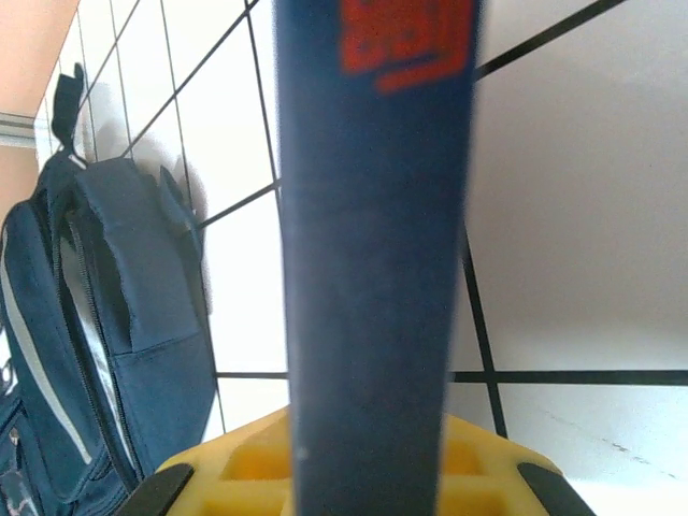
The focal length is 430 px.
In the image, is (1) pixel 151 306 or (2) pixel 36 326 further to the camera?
(2) pixel 36 326

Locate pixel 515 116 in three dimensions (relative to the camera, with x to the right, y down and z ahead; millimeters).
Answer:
(54, -46, 132)

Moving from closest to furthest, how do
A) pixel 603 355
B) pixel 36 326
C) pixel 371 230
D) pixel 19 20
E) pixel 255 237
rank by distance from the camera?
pixel 371 230, pixel 603 355, pixel 255 237, pixel 36 326, pixel 19 20

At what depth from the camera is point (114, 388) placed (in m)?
0.26

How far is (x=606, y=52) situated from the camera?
11.4cm

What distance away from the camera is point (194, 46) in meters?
0.28

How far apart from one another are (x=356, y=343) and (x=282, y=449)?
3.8 cm

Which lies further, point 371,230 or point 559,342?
point 559,342

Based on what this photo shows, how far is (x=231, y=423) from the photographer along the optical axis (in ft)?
0.90

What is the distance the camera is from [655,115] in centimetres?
10.7

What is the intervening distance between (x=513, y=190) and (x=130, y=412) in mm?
254

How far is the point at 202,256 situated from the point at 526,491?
0.26 m

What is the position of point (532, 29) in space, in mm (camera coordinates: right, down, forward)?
(57, -70, 126)

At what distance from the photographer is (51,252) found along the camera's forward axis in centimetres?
29.9

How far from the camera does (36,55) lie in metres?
0.54

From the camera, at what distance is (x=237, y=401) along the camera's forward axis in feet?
0.88

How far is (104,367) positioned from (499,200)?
247mm

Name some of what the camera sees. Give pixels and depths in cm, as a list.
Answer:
- dark blue book (371, 269): 4.0 cm
